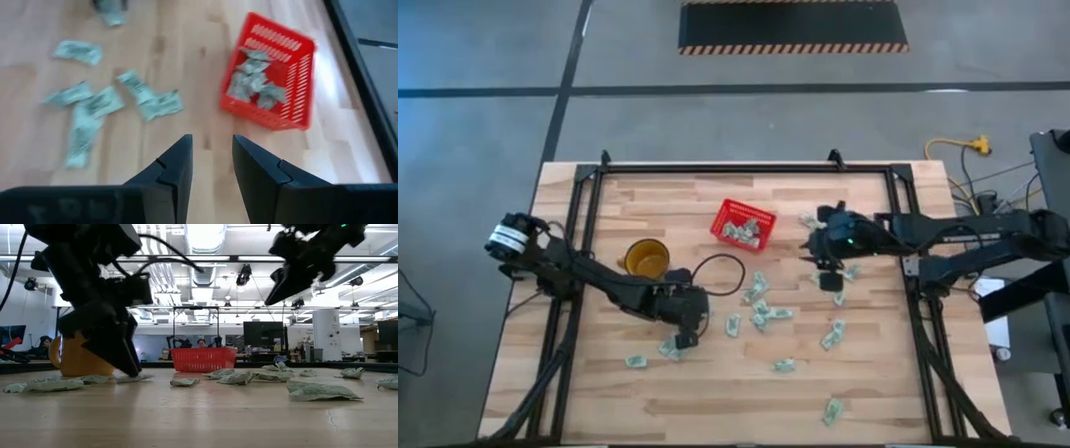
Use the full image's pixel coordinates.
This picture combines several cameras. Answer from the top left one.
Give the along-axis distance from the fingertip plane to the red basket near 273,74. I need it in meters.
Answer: 0.228
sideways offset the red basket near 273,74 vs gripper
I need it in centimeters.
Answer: right 11.0
